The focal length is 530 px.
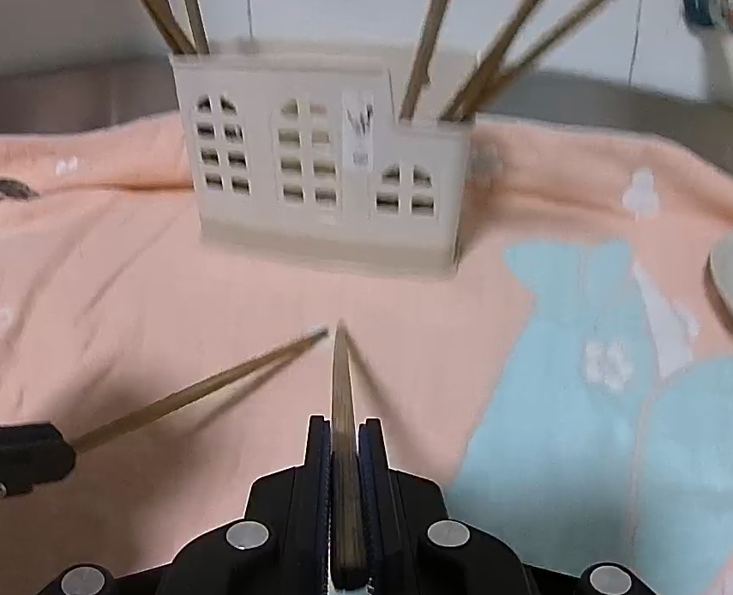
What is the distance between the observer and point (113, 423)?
0.24m

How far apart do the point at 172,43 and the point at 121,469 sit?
254 millimetres

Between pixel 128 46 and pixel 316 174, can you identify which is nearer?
pixel 316 174

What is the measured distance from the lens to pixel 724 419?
0.25m

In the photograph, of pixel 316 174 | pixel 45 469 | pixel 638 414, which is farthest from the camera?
pixel 316 174

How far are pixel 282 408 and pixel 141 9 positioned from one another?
39.3cm

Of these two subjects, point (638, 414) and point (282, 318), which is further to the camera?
point (282, 318)

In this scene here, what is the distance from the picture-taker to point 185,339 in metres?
0.30

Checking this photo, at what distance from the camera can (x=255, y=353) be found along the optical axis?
295 mm

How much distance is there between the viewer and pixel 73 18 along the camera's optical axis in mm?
415

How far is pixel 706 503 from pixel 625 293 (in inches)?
6.80

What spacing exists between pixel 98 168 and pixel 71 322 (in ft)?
0.67

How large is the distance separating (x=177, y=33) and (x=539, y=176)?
0.30 metres

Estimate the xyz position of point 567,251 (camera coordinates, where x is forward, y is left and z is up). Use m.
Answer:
(0.386, -0.155, 0.035)

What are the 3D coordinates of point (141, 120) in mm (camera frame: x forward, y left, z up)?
(448, 210, 168)

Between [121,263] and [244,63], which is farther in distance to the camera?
[121,263]

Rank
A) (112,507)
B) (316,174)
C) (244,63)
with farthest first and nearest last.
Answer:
1. (316,174)
2. (244,63)
3. (112,507)

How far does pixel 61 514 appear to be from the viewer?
203 millimetres

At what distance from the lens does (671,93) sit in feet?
1.25

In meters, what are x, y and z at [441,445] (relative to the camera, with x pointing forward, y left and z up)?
(0.248, -0.037, -0.072)

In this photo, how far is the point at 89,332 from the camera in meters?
0.30

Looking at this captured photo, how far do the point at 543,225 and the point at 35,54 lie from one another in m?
0.54

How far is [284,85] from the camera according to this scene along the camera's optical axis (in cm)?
28.9
